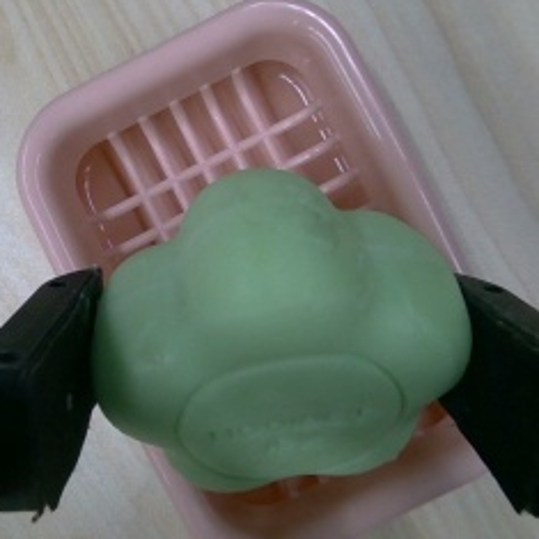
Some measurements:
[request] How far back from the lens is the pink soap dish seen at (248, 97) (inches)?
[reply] 4.9 inches
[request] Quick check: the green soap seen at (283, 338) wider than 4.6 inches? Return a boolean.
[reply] false
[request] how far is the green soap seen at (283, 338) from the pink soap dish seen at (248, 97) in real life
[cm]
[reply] 7.9 centimetres
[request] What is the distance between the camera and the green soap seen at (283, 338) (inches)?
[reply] 2.6 inches
